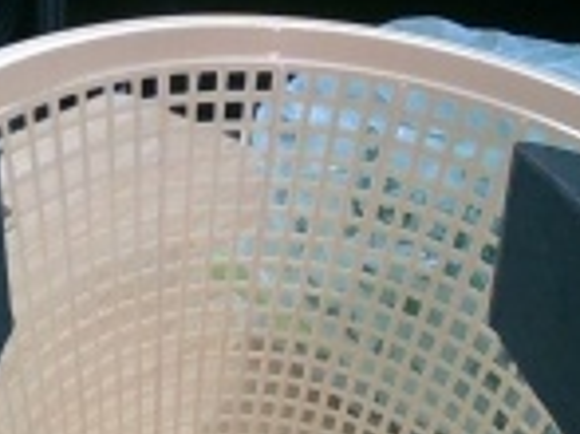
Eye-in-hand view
Operator: does the spot at pixel (132, 195) sit further than 10 cm away from the lens
Reply YES or NO.
Robot: YES.
Operator: Tell me the distance from the viewpoint to the spot at pixel (230, 341). Answer in cm.
Robot: 36.5 cm.
Operator: how far the spot at pixel (132, 195) from the spot at pixel (230, 341)
Answer in cm.
Robot: 8.1 cm.
